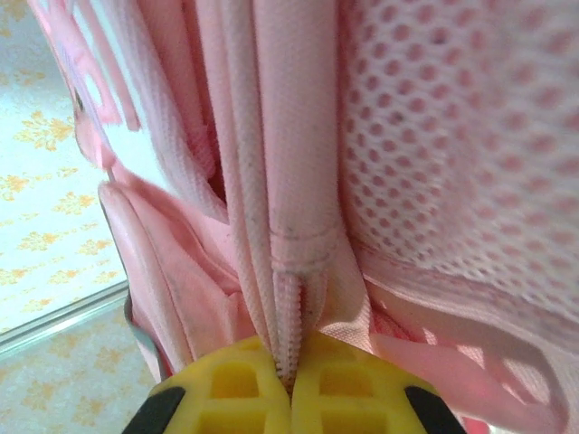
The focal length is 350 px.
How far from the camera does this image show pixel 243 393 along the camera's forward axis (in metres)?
0.072

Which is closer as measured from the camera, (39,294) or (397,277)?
(397,277)

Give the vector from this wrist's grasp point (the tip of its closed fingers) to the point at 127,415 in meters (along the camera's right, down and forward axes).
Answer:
(-0.329, 0.364, 0.600)

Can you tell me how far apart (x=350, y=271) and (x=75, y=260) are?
66.5 centimetres

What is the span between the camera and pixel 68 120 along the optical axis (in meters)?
0.380

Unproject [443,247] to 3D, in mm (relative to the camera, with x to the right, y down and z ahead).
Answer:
(28, 6, 65)

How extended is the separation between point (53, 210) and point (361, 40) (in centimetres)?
54.8

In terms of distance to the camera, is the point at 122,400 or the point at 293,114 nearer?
the point at 293,114

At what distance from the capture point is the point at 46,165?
41.4 cm

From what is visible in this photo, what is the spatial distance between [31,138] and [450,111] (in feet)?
1.466

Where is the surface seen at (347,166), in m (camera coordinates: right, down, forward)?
(0.010, -0.009, 0.067)

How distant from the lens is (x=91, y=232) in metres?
0.570

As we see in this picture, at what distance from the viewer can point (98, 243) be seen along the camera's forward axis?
0.610 m

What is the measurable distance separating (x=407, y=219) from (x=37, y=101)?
0.406 m

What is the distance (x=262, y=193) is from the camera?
0.062 meters

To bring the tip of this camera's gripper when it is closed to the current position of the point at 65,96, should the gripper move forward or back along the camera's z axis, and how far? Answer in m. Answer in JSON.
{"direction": "forward", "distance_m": 0.262}

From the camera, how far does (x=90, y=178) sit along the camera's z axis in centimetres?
47.1

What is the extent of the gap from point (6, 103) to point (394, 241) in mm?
405

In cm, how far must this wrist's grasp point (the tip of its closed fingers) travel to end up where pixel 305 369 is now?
2.4

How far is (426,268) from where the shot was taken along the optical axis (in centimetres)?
7.1

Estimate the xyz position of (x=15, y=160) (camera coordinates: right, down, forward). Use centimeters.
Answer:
(-30.5, -5.9, 38.5)

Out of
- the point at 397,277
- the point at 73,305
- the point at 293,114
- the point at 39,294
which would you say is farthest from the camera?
the point at 73,305

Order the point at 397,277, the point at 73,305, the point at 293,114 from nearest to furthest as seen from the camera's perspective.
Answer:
1. the point at 293,114
2. the point at 397,277
3. the point at 73,305

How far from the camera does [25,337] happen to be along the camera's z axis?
69.0 cm

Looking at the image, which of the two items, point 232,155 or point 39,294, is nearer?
point 232,155

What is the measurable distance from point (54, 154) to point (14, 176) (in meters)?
0.051

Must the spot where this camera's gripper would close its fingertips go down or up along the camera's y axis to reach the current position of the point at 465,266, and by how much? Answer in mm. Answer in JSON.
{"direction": "up", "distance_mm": 26}
